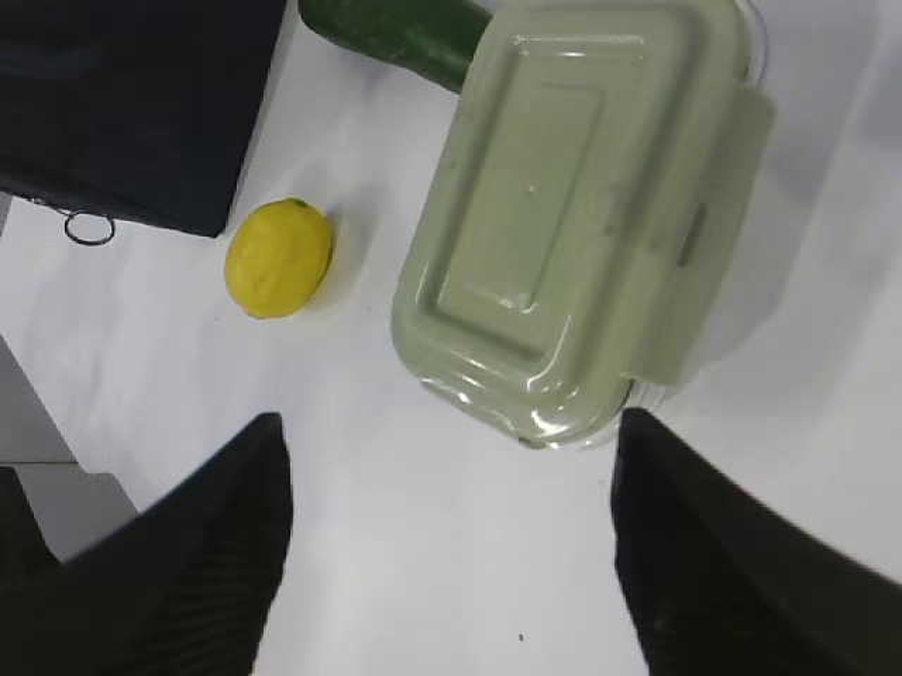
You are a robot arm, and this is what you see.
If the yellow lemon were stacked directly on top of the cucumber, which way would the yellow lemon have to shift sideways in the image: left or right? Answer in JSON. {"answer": "right"}
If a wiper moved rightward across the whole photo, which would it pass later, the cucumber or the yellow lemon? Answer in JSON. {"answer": "the cucumber"}
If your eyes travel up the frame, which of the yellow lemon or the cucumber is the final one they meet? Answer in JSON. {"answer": "the cucumber"}
